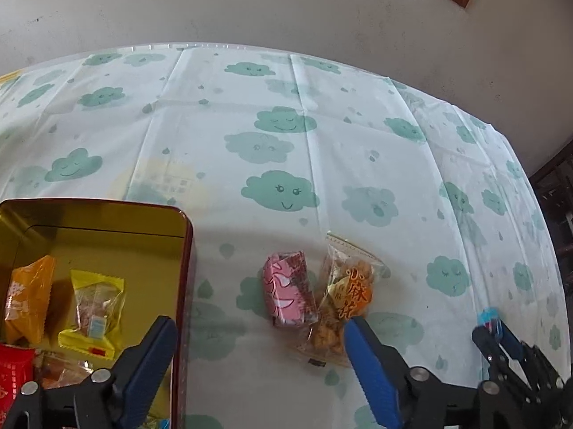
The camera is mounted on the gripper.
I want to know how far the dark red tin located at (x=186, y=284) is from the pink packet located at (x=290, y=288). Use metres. 0.064 metres
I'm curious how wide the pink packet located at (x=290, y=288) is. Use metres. 0.030 metres
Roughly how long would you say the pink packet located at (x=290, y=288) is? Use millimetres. 50 millimetres
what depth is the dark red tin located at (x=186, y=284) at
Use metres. 0.154 metres
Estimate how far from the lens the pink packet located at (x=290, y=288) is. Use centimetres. 17.2 centimetres
